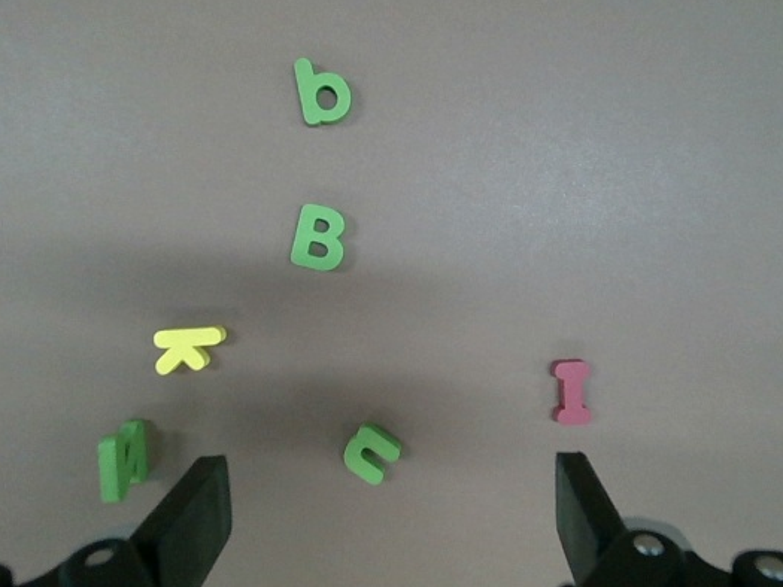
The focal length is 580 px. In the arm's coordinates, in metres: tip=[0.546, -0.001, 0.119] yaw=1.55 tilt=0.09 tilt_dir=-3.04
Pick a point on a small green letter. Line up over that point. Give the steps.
Small green letter: at (310, 82)
Where the gripper would land: (410, 366)
Error right in the image: about -0.046 m
Error up in the image: about 0.141 m
Image right, in the arm's axes = (cos(yaw), sin(yaw)) = (cos(1.55), sin(1.55)) = (0.021, 1.000)
Image up, in the arm's axes = (-sin(yaw), cos(yaw)) = (-1.000, 0.021)
Move = error right * image right + error up * image up = -0.046 * (0.021, 1.000) + 0.141 * (-1.000, 0.021) = (-0.142, -0.043) m
New position = tip + move = (0.546, -0.001) + (-0.142, -0.043) = (0.404, -0.044) m
Length of the move = sqrt((-0.142)^2 + (-0.043)^2) = 0.148 m
Already lined up (within 0.02 m)? 0.148 >= 0.02, so no
